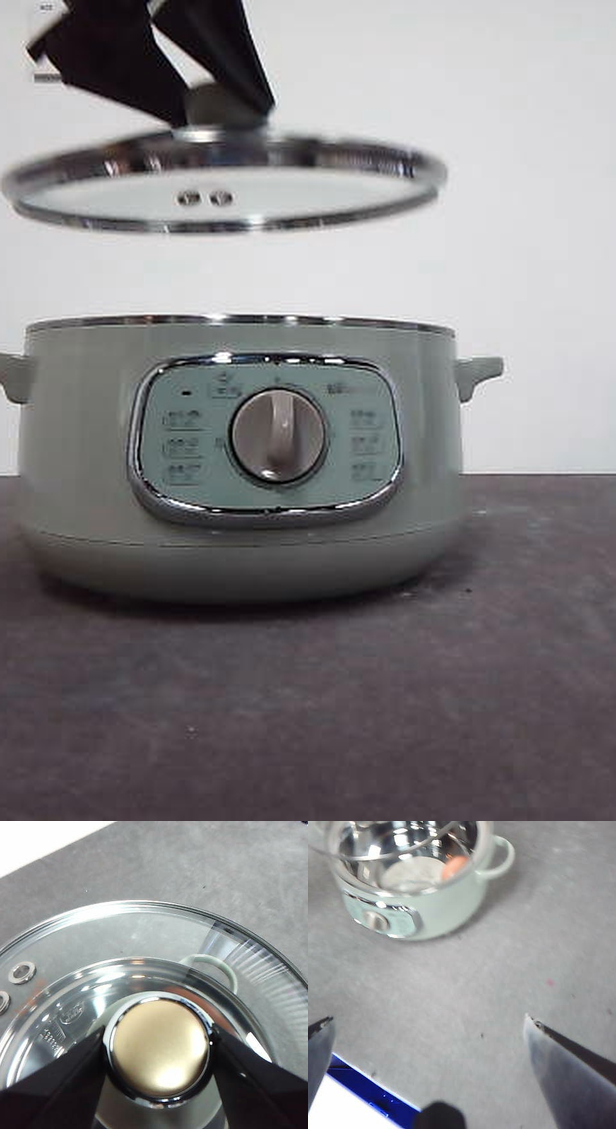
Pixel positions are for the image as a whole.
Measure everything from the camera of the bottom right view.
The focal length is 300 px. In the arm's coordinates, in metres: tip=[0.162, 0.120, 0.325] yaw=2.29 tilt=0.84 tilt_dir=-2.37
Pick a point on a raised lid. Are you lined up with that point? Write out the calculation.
Raised lid: pixel (377, 833)
Going straight down, the gripper lands at: (445, 1089)
Error right in the image ≈ -0.107 m
Error up in the image ≈ 0.378 m
Image right, in the arm's axes = (cos(yaw), sin(yaw)) = (cos(2.29), sin(2.29)) = (-0.659, 0.752)
Image up, in the arm's axes = (-sin(yaw), cos(yaw)) = (-0.752, -0.659)
Move = error right × image right + error up × image up = -0.107 × (-0.659, 0.752) + 0.378 × (-0.752, -0.659) = (-0.214, -0.330) m
New position = tip + move = (0.162, 0.120) + (-0.214, -0.330) = (-0.052, -0.210) m
Length of the move = √((-0.214)² + (-0.330)²) = 0.393 m
Lined up (within 0.02 m)? 0.393 ≥ 0.02, so no
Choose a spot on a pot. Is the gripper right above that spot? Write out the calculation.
Pot: pixel (437, 906)
Going straight down, the gripper lands at: (445, 1089)
Error right in the image ≈ -0.008 m
Error up in the image ≈ 0.218 m
Image right, in the arm's axes = (cos(yaw), sin(yaw)) = (cos(2.29), sin(2.29)) = (-0.659, 0.752)
Image up, in the arm's axes = (-sin(yaw), cos(yaw)) = (-0.752, -0.659)
Move = error right × image right + error up × image up = -0.008 × (-0.659, 0.752) + 0.218 × (-0.752, -0.659) = (-0.159, -0.150) m
New position = tip + move = (0.162, 0.120) + (-0.159, -0.150) = (0.003, -0.030) m
Length of the move = √((-0.159)² + (-0.150)²) = 0.219 m
Lined up (within 0.02 m)? 0.219 ≥ 0.02, so no
